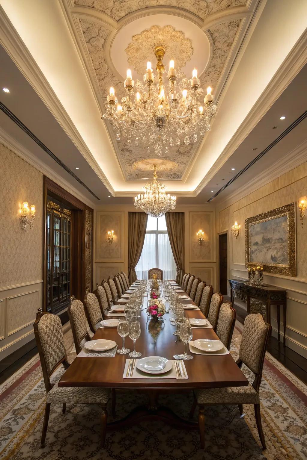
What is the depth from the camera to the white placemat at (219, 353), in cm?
195.1
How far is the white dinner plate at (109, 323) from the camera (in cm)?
269.7
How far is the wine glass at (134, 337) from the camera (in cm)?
186.3
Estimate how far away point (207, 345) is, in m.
2.057
